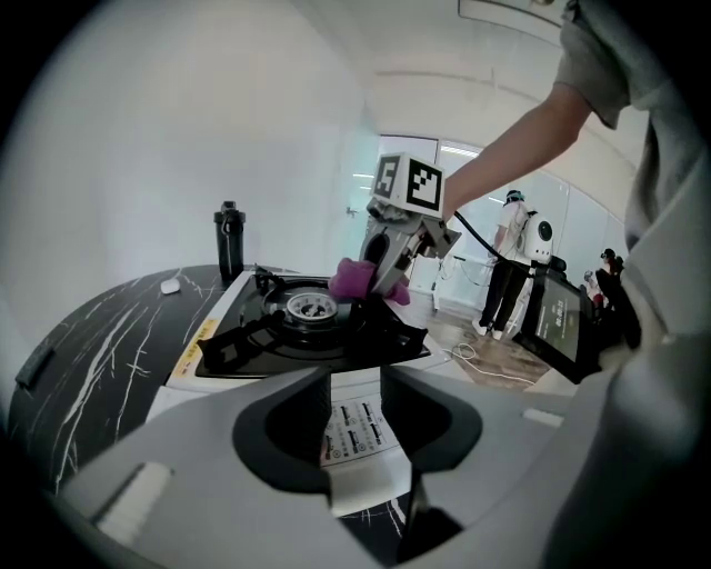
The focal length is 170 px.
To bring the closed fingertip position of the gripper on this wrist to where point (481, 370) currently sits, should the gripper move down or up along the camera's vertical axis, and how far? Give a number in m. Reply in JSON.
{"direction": "down", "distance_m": 0.702}

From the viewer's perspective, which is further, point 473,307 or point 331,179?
point 473,307

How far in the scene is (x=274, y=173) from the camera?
37.21 inches

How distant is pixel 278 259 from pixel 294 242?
0.215 meters

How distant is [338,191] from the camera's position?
1.656 m

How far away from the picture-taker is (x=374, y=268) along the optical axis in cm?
23.1

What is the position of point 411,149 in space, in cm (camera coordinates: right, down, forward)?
(87.2, -207.1, 209.4)

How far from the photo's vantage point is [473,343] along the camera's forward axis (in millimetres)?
1497

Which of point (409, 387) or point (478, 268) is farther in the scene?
point (478, 268)

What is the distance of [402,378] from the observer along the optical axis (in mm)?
86

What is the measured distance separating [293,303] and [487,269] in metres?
2.804

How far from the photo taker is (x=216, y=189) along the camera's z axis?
0.648m

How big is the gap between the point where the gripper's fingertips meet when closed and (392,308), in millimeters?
127

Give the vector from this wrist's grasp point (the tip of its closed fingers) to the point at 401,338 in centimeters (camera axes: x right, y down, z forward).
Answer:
(4.3, 0.6, 6.4)

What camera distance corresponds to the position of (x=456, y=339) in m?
1.556

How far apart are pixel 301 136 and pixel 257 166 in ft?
1.568

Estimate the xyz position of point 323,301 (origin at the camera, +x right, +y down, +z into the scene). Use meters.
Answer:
(-0.044, 0.025, 0.235)

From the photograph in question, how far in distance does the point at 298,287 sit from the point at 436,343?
0.207m

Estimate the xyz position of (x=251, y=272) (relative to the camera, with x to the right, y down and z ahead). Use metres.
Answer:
(-0.192, -0.021, 0.283)

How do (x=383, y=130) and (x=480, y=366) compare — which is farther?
(x=383, y=130)

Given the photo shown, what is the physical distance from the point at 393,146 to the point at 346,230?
163.3cm

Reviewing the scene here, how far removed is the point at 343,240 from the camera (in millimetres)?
2110

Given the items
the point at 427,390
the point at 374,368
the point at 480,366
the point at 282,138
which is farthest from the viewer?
the point at 480,366

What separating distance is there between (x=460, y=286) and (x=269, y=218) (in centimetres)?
263.0

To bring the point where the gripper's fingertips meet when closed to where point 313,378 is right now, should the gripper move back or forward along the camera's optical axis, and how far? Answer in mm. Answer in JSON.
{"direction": "back", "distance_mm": 21}

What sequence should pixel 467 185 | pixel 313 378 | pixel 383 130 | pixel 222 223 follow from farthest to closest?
pixel 383 130 > pixel 222 223 > pixel 467 185 > pixel 313 378

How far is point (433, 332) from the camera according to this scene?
1.652 meters
